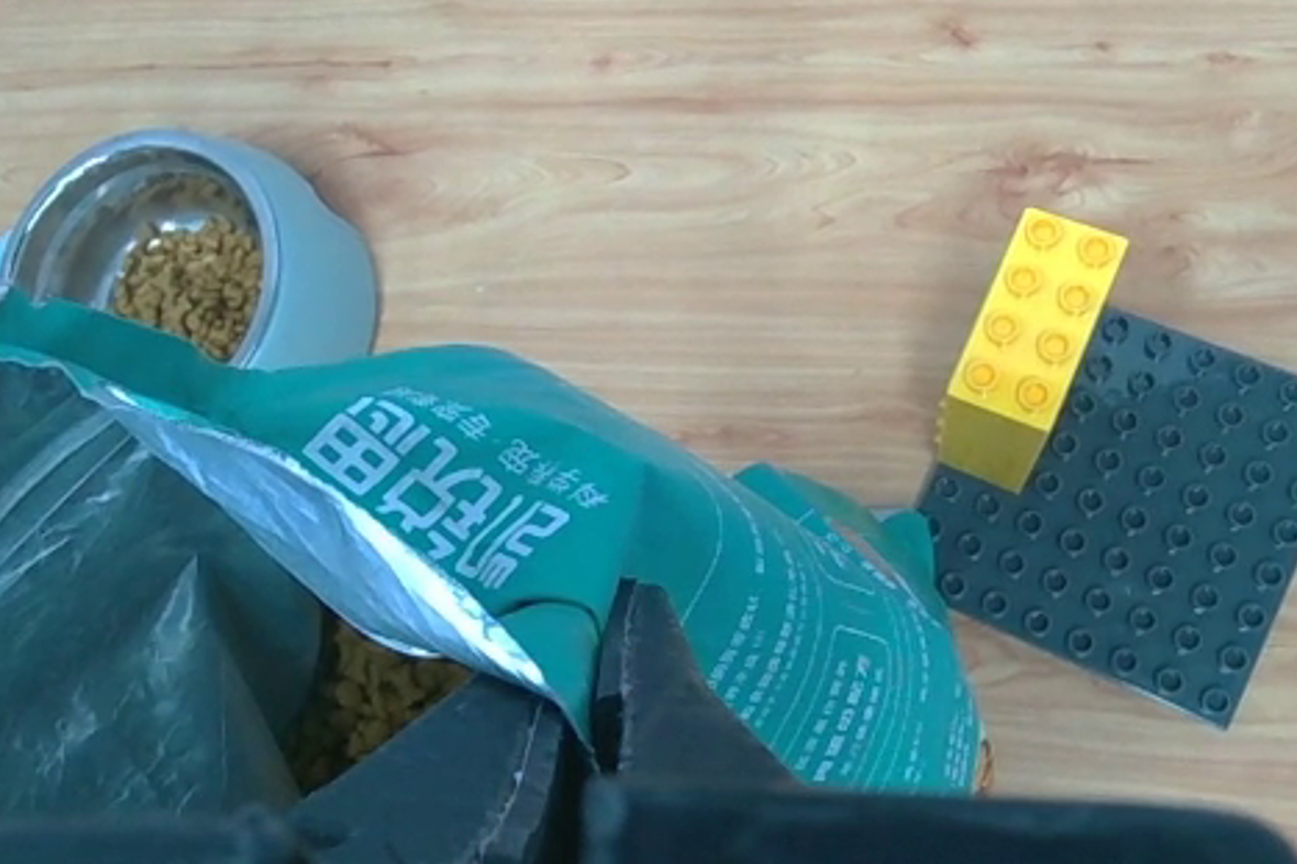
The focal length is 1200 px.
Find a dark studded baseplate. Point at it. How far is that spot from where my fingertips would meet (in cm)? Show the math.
Where the fingertips would meet: pixel (587, 612), depth ≈ 14.9 cm
Dark studded baseplate: pixel (1126, 565), depth ≈ 42.9 cm
Forward = object depth − fingertip depth = 42.9 − 14.9 = 28.0 cm
Right of the fingertips ≈ 18.3 cm
Down from the fingertips ≈ 1.7 cm
Total distance = √(forward² + right² + down²) = √(28.0² + 18.3² + 1.7²) = 33.5 cm
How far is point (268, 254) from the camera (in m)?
0.477
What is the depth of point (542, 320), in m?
0.507
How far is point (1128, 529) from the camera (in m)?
0.428
